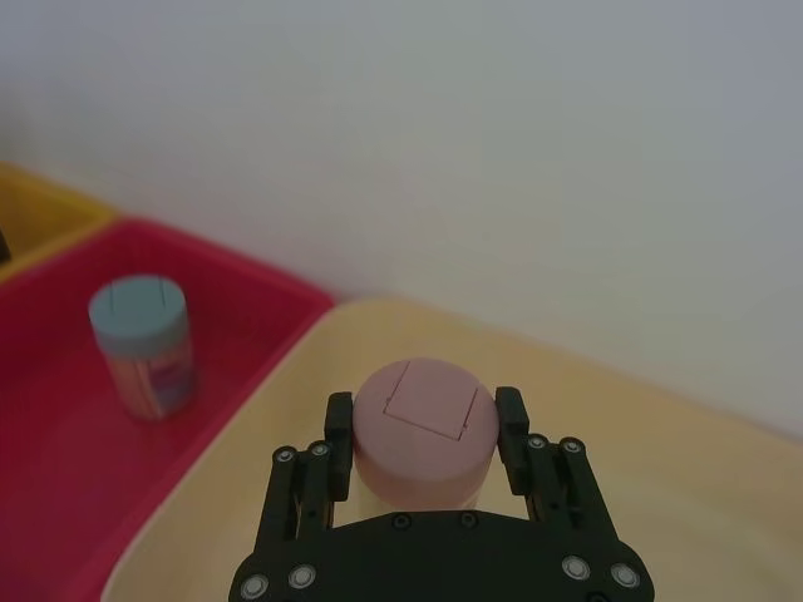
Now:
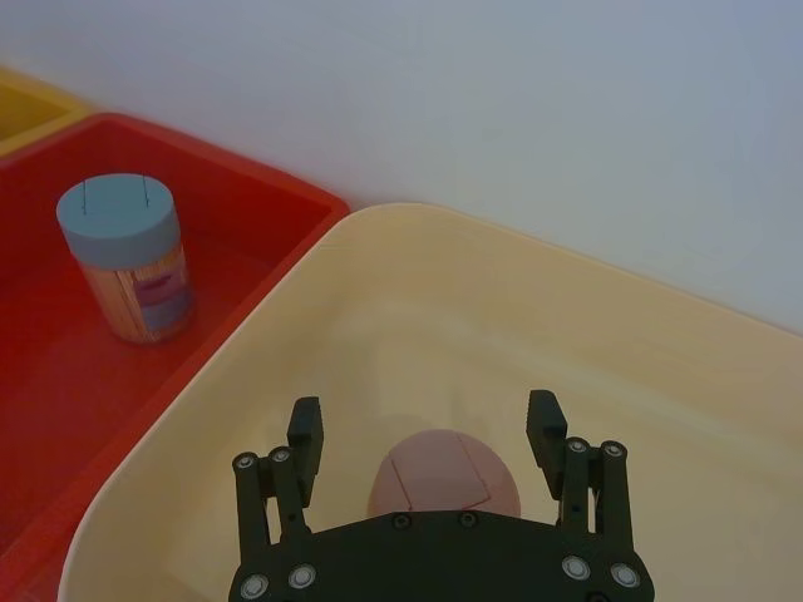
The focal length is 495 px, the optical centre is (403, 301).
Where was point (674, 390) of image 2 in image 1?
[620, 457]
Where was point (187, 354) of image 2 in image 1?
[191, 430]
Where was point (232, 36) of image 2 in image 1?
[238, 163]
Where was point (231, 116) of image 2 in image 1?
[235, 222]
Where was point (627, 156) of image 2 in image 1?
[560, 263]
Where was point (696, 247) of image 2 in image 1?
[624, 335]
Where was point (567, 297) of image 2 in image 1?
[522, 376]
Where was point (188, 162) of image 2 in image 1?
[197, 261]
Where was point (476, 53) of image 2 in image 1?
[434, 183]
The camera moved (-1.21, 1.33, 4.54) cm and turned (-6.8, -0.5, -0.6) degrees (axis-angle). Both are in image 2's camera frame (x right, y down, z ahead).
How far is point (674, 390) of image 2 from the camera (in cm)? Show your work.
In image 1: (620, 457)
Lens distortion: small
With the camera's turn undone = (620, 457) rotated by (6.8, 0.5, 0.6) degrees = (617, 397)
Parallax in x = 617 - 674 = -57 px
Pixels from centre = 617 - 403 = 214 px
Depth = (focal length * move right - pixels from centre * move ahead) / parallax = (495 * (-1.21) - 214 * 4.54) / (-57) = (-598.95 - 971.56) / (-57) = -1570.51 / (-57) = 27.6 cm
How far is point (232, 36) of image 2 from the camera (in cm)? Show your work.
In image 1: (238, 163)
Lens distortion: small
With the camera's turn undone = (238, 163) rotated by (6.8, 0.5, 0.6) degrees = (238, 96)
Parallax in y = 96 - 36 = 60 px
Pixels from centre = 96 - 301 = -205 px
Depth = (focal length * move down - pixels from centre * move ahead) / parallax = (495 * 1.33 - (-205) * 4.54) / 60 = (658.35 - (-930.7)) / 60 = 1589.05 / 60 = 26.5 cm
